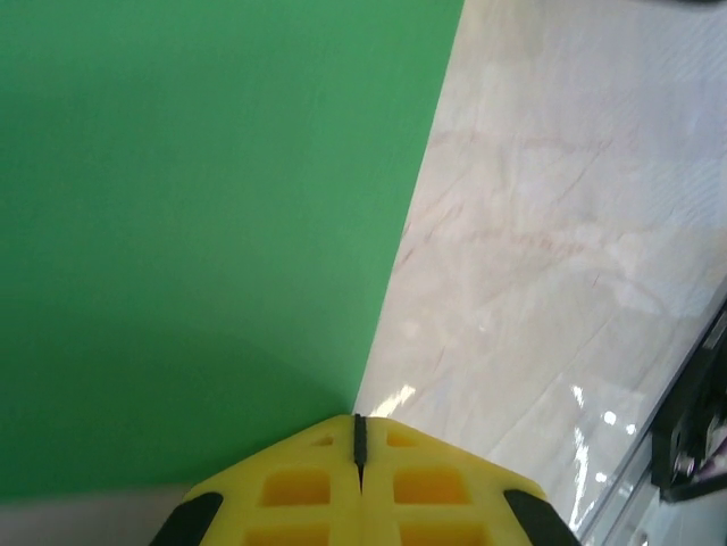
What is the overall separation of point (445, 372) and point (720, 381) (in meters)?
0.275

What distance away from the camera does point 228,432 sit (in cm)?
7.5

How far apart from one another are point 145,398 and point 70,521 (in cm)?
1.9

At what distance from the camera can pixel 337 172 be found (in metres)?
0.081

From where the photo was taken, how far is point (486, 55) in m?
0.102

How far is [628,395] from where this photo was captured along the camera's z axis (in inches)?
8.38

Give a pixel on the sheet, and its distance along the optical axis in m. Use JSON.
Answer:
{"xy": [193, 228], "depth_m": 0.065}

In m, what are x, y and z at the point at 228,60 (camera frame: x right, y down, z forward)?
(-0.019, -0.031, 0.065)

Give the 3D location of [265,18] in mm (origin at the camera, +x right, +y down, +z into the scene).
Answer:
(-14, -39, 68)

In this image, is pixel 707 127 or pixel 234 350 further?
pixel 707 127

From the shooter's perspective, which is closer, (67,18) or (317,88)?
(67,18)

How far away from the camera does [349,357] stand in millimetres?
89

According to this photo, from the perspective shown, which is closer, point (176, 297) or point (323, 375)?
point (176, 297)

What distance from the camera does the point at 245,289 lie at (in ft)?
0.237

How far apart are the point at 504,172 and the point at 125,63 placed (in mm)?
90

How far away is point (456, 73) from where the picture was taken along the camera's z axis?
0.097 meters

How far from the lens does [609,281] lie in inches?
6.81
